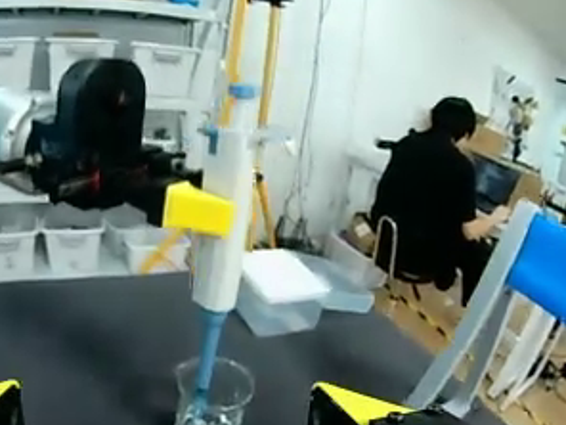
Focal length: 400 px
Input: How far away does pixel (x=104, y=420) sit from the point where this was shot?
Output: 0.32 m
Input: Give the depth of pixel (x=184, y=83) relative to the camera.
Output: 1.67 m
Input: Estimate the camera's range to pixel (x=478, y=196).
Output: 2.05 m
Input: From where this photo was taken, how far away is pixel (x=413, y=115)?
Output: 3.20 m
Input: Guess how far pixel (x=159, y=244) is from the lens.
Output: 1.96 m
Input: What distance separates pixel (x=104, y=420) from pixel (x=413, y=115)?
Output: 3.31 m
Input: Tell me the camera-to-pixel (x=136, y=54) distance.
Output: 1.50 m
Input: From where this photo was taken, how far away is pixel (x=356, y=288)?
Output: 0.62 m
